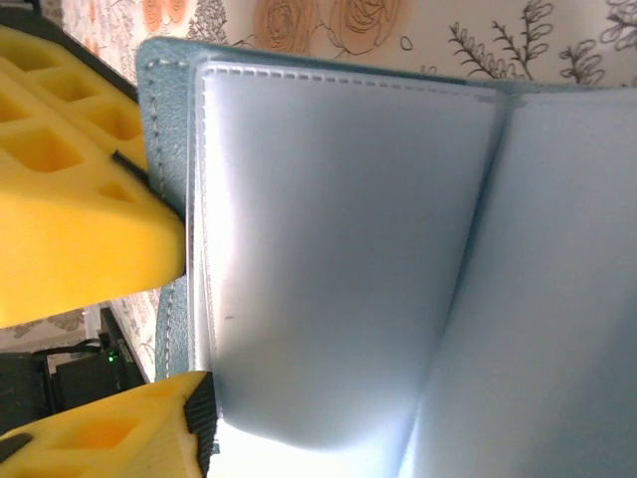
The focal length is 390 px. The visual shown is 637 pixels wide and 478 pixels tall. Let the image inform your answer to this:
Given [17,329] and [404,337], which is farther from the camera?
[17,329]

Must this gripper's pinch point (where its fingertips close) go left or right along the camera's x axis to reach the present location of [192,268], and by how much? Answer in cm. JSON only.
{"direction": "left", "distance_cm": 2.7}

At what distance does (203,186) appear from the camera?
0.07 metres

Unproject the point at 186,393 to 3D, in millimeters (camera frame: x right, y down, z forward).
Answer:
(-27, 31, 77)

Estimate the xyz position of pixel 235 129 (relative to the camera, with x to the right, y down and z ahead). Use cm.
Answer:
(-1.4, -1.8, 6.4)

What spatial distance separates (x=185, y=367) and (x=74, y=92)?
7.0cm

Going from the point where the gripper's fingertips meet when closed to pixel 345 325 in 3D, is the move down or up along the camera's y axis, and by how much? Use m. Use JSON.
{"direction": "up", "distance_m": 0.018}

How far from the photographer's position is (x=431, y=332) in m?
0.08

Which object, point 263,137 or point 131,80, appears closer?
point 263,137

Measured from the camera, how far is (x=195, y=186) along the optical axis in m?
0.07

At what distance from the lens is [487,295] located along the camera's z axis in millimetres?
74

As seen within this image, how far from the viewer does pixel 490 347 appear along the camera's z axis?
73mm

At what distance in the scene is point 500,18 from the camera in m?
0.08

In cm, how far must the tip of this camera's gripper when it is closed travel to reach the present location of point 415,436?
2.5

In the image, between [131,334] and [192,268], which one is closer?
[192,268]

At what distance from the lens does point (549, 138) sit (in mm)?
63

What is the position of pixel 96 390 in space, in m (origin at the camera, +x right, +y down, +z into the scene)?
(-0.232, 0.156, 0.395)

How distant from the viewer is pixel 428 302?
7.8cm

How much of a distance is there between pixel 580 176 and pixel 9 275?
0.10 meters

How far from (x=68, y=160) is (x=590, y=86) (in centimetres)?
9.9

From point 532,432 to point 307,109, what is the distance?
0.221 ft

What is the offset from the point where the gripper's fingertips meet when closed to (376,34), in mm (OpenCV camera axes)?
(14, -92, 13)

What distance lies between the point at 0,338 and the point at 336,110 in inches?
31.90

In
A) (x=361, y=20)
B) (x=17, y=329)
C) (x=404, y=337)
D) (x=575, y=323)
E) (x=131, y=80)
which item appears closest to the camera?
(x=575, y=323)

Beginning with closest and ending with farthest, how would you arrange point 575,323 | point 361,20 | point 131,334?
point 575,323, point 361,20, point 131,334

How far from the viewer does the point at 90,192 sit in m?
0.07
